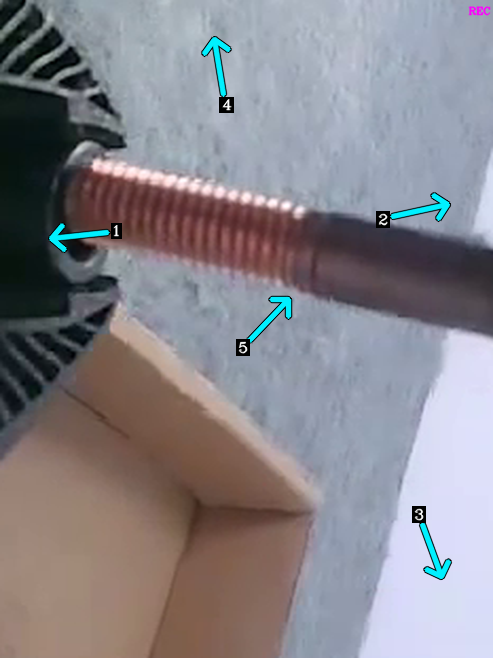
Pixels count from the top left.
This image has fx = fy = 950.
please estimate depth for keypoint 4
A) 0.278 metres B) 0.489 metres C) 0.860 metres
A
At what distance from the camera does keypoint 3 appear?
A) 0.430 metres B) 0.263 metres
A
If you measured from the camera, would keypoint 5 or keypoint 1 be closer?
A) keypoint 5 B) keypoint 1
B
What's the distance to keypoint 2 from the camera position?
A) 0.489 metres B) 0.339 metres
A
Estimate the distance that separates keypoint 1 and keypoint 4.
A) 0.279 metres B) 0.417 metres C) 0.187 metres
C
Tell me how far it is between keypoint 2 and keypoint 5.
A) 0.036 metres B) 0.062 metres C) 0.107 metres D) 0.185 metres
D
